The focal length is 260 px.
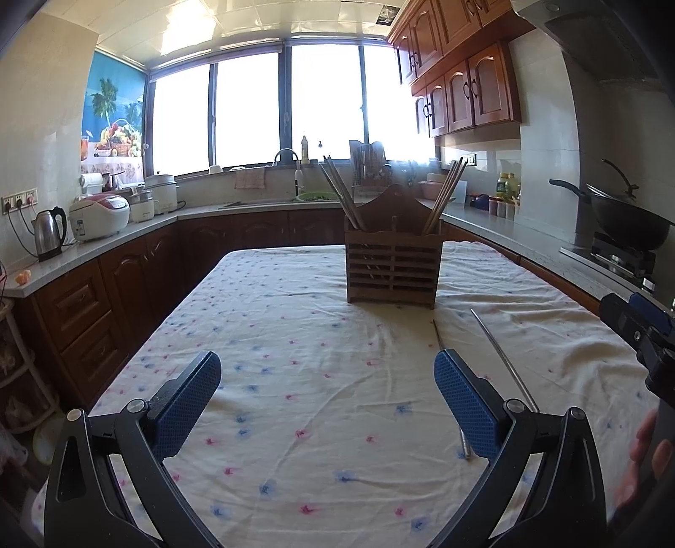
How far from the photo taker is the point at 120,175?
1.487 metres

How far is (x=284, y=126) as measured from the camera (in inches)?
73.44

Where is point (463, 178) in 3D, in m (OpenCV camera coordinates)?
(1.043, -0.747, 1.670)

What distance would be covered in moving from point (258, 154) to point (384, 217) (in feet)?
6.291

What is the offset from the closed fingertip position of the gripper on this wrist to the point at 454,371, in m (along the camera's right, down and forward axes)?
(0.051, 0.002, -0.043)

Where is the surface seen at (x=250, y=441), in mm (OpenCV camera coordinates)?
(-60, 135, 176)

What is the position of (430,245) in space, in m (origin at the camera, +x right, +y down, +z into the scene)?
(0.151, -0.045, 0.350)

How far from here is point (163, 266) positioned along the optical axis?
1265mm

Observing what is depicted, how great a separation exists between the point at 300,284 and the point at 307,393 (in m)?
0.268

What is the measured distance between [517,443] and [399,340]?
0.271 m

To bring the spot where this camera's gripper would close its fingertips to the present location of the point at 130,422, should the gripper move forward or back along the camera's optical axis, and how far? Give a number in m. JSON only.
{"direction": "back", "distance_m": 0.079}

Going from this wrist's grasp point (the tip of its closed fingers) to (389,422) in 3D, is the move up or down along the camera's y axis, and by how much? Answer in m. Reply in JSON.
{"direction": "down", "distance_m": 0.091}

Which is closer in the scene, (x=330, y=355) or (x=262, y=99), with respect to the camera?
(x=330, y=355)

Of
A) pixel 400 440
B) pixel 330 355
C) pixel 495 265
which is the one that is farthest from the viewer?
pixel 495 265

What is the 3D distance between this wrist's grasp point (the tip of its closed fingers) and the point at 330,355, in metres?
0.168

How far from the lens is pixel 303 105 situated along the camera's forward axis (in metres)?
1.821

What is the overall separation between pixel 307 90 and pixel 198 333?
2.188 meters

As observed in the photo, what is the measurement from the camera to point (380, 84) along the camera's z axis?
5.766 feet

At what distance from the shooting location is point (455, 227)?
940 millimetres

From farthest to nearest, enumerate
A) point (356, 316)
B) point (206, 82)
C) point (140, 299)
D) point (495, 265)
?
point (206, 82)
point (140, 299)
point (495, 265)
point (356, 316)

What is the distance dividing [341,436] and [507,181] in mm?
1480

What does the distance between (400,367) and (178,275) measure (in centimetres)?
153.3

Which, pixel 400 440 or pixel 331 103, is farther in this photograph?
pixel 331 103

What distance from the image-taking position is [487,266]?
0.544 meters

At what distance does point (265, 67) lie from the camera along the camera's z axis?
5.478 feet

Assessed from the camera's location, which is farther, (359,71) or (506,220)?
(359,71)

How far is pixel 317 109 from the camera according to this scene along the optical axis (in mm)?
1836
